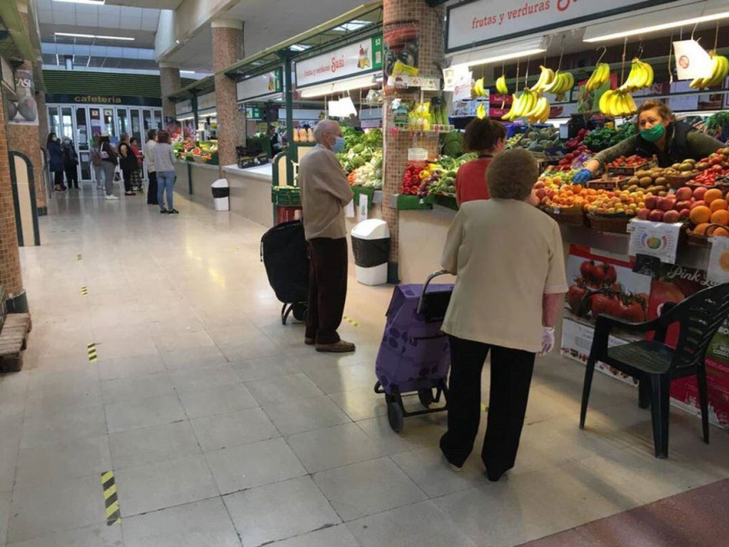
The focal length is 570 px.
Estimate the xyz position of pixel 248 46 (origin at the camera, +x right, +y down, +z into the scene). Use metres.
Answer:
(-3.18, -6.23, 15.70)

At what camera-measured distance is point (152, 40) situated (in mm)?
19797

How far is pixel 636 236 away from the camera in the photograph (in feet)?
10.7

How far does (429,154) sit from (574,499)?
4.24 m

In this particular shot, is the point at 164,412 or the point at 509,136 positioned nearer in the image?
the point at 164,412

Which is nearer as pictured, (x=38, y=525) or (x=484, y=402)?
(x=38, y=525)

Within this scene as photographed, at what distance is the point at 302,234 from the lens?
14.2 feet

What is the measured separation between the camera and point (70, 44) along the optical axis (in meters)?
20.7

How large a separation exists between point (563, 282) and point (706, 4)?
7.84 ft

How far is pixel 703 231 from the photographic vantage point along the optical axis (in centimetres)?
294

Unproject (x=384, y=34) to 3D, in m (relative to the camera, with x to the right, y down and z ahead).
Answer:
(0.20, -2.43, 5.79)

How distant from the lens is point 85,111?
1962 centimetres

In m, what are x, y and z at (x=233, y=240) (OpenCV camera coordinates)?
(-1.95, -0.49, 8.47)

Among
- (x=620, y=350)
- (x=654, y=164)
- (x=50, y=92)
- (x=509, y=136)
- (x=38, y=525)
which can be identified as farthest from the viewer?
(x=50, y=92)

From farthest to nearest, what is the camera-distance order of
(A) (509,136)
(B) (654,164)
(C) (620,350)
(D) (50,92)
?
(D) (50,92) > (A) (509,136) > (B) (654,164) > (C) (620,350)

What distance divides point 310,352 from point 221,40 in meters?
9.93

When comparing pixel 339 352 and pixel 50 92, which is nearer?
pixel 339 352

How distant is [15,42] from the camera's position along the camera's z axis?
7836mm

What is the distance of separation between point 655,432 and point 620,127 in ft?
11.0

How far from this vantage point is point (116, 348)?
13.8ft

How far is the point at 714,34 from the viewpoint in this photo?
24.9 ft

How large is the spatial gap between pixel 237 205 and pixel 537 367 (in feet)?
28.0

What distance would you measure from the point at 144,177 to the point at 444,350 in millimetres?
19868
